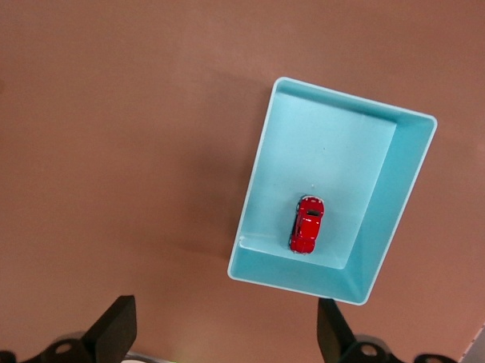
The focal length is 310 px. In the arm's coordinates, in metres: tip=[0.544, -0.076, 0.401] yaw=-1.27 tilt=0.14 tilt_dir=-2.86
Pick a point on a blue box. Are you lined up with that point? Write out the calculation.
Blue box: at (350, 151)
Going straight down, the gripper lands at: (242, 170)
Error right in the picture ~ 0.190 m
Error up in the picture ~ 0.032 m
Picture right, in the arm's axes = (cos(yaw), sin(yaw)) = (cos(-1.27), sin(-1.27)) = (0.296, -0.955)
Picture up, in the arm's axes = (-sin(yaw), cos(yaw)) = (0.955, 0.296)
Move = error right * picture right + error up * picture up = 0.190 * (0.296, -0.955) + 0.032 * (0.955, 0.296) = (0.087, -0.172) m
Target = tip + move = (0.544, -0.076) + (0.087, -0.172) = (0.631, -0.248) m
Distance to move = sqrt(0.087**2 + (-0.172)**2) = 0.193 m
Lined up (within 0.02 m)? 0.193 >= 0.02, so no
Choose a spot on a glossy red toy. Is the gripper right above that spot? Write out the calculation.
Glossy red toy: at (310, 208)
Going straight down, the gripper lands at: (242, 170)
Error right in the picture ~ 0.119 m
Error up in the picture ~ -0.062 m
Picture right, in the arm's axes = (cos(yaw), sin(yaw)) = (cos(-1.27), sin(-1.27)) = (0.296, -0.955)
Picture up, in the arm's axes = (-sin(yaw), cos(yaw)) = (0.955, 0.296)
Move = error right * picture right + error up * picture up = 0.119 * (0.296, -0.955) + (-0.062) * (0.955, 0.296) = (-0.024, -0.132) m
Target = tip + move = (0.544, -0.076) + (-0.024, -0.132) = (0.520, -0.208) m
Distance to move = sqrt((-0.024)**2 + (-0.132)**2) = 0.134 m
Lined up (within 0.02 m)? 0.134 >= 0.02, so no
